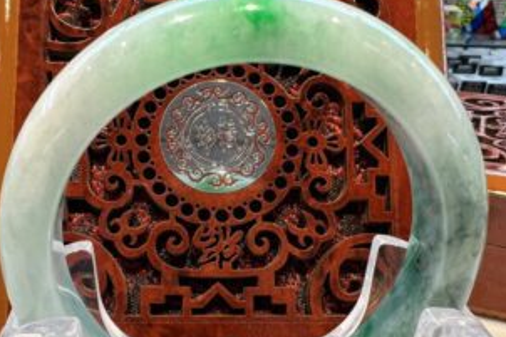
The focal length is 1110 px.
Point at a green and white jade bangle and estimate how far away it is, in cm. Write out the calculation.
Position in the image: (235, 44)
Endpoints: (0, 248), (480, 155)
Span in pixels = √((480 - 0)² + (248 - 155)²) = 489 px
Real span ≈ 7.4 cm
Distance = focal length × real span / span in pixels = 1110 × 7.4 / 489 = 16.8 cm
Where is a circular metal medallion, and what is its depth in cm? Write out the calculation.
Position in the image: (216, 136)
Endpoints: (161, 123), (273, 150)
Span in pixels = √((273 - 161)² + (150 - 123)²) = 115 px
Real span ≈ 2.2 cm
Distance = focal length × real span / span in pixels = 1110 × 2.2 / 115 = 21.2 cm
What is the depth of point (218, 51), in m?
0.162
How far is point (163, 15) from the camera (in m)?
0.162
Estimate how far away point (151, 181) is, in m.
0.217
